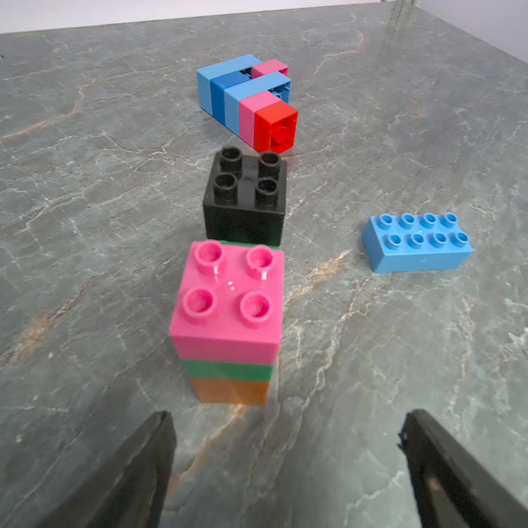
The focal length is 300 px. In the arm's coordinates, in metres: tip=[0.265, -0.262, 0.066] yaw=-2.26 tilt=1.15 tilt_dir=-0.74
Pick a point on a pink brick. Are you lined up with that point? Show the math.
Pink brick: at (229, 317)
Spot straight below the gripper: (271, 454)
Gap right in the image: about -0.018 m
Gap up in the image: about 0.022 m
Image right, in the arm's axes = (cos(yaw), sin(yaw)) = (cos(-2.26), sin(-2.26)) = (-0.636, -0.772)
Image up, in the arm's axes = (-sin(yaw), cos(yaw)) = (0.772, -0.636)
Move = gap right * image right + gap up * image up = -0.018 * (-0.636, -0.772) + 0.022 * (0.772, -0.636) = (0.028, 0.000) m
New position = tip + move = (0.265, -0.262) + (0.028, 0.000) = (0.293, -0.262) m
Length of the move = sqrt(0.028^2 + 0.000^2) = 0.028 m
Lined up (within 0.02 m)? 0.028 >= 0.02, so no
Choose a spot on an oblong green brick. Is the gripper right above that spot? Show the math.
Oblong green brick: at (199, 369)
Spot straight below the gripper: (271, 454)
Gap right in the image: about -0.030 m
Gap up in the image: about 0.017 m
Image right, in the arm's axes = (cos(yaw), sin(yaw)) = (cos(-2.26), sin(-2.26)) = (-0.636, -0.772)
Image up, in the arm's axes = (-sin(yaw), cos(yaw)) = (0.772, -0.636)
Move = gap right * image right + gap up * image up = -0.030 * (-0.636, -0.772) + 0.017 * (0.772, -0.636) = (0.032, 0.012) m
New position = tip + move = (0.265, -0.262) + (0.032, 0.012) = (0.297, -0.250) m
Length of the move = sqrt(0.032^2 + 0.012^2) = 0.034 m
Lined up (within 0.02 m)? 0.034 >= 0.02, so no
